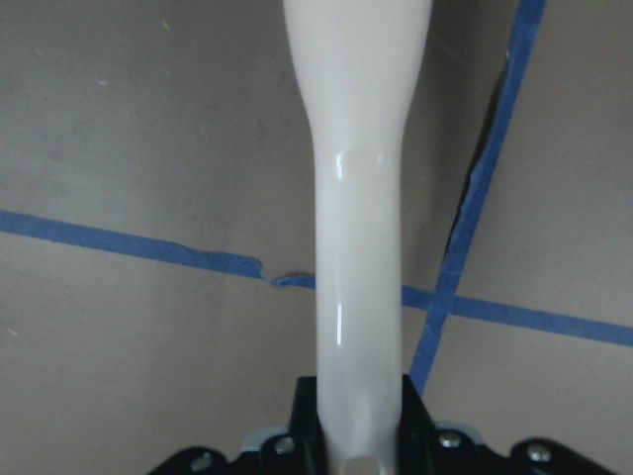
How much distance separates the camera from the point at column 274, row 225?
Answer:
198 mm.
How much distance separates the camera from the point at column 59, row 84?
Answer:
180 mm.
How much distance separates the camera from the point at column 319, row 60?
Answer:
121 mm.
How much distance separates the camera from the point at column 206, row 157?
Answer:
189 mm.
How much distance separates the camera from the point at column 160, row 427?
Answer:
235 mm.
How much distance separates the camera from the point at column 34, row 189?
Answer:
194 mm.
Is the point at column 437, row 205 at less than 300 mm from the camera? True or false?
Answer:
True.
